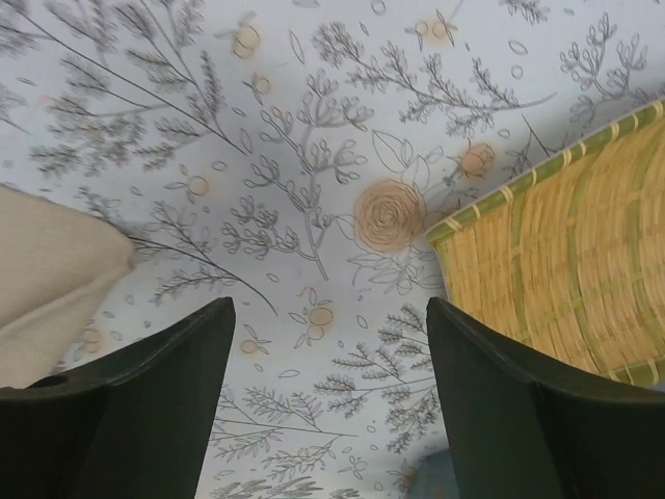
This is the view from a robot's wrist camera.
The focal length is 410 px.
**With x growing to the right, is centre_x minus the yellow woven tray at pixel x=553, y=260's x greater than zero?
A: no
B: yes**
A

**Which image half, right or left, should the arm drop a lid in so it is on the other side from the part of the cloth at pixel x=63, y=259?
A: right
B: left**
A

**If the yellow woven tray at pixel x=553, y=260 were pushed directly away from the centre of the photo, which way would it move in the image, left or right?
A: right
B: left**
A

